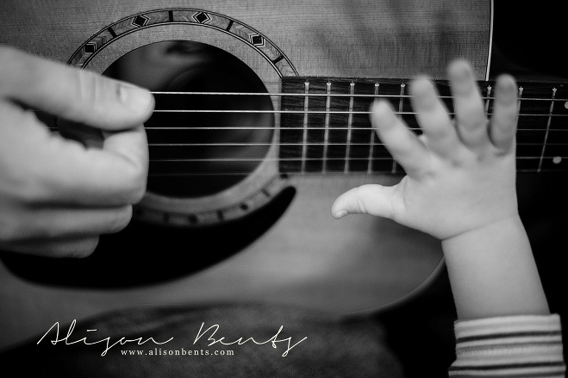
The guitar neck located at (359, 149) appears at a camera distance of 29.0 centimeters.
Relative to the camera, the striped sleeve cuff located at (509, 361) sits at a depth of 22.3 centimeters.
